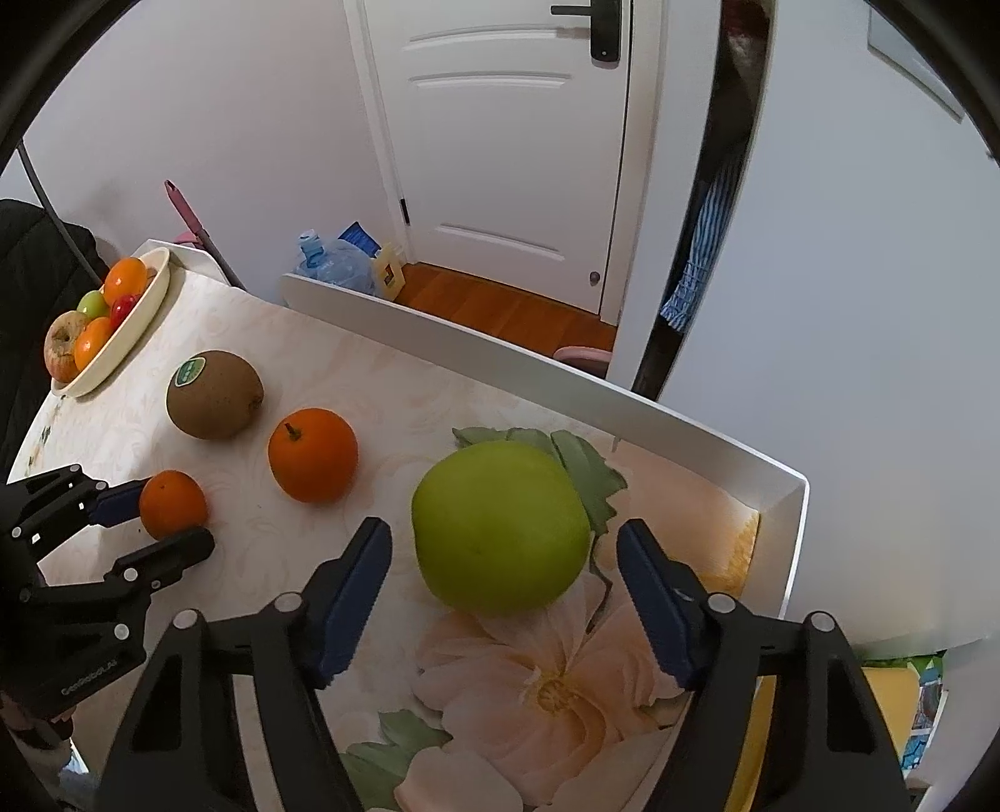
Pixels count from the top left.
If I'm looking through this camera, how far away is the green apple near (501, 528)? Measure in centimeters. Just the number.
9.2

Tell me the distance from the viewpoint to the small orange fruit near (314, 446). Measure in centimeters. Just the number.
13.0

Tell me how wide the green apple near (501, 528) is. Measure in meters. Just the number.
0.046

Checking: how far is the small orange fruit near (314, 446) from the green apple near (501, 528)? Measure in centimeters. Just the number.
8.1

